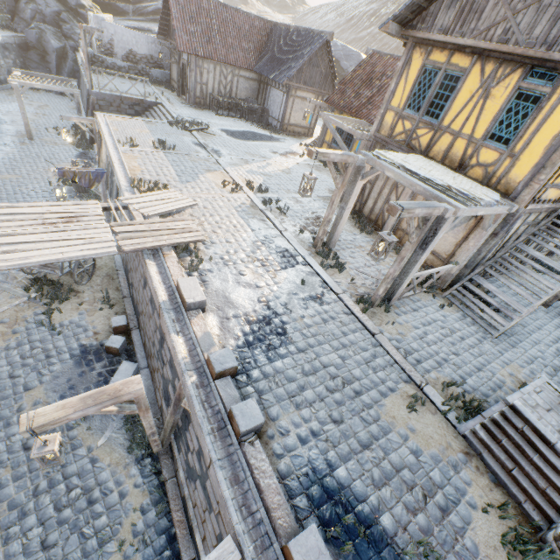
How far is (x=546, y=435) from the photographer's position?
479cm

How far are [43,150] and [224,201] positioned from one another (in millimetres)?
14340

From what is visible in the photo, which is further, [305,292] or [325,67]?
[325,67]

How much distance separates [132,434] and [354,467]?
5397 mm

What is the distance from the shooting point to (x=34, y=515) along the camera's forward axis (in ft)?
17.7

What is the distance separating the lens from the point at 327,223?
8.53 meters

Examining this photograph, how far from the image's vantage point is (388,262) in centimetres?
968

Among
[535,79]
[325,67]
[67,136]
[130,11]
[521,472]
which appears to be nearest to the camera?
[521,472]

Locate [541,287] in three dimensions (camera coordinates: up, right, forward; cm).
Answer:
(-21, 754, 809)

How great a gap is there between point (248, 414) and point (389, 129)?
1061 centimetres

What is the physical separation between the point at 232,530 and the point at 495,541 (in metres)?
3.82

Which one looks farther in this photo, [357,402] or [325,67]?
[325,67]

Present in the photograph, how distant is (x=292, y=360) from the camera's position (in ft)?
18.3

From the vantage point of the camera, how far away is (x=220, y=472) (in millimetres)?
3807

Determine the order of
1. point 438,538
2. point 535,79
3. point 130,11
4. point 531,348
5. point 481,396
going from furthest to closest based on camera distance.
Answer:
point 130,11 > point 531,348 > point 535,79 > point 481,396 > point 438,538

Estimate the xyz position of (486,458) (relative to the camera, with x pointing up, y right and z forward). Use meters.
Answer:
(-3.12, 3.60, 4.89)

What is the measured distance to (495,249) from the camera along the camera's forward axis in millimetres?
8703

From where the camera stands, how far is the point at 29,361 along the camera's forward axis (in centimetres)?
746

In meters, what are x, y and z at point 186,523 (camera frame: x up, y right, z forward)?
(-4.82, -1.84, 5.54)

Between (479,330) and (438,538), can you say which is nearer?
(438,538)

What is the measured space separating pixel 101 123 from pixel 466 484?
56.9 ft

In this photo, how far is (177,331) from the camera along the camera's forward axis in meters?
5.40

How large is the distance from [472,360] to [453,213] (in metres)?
3.69
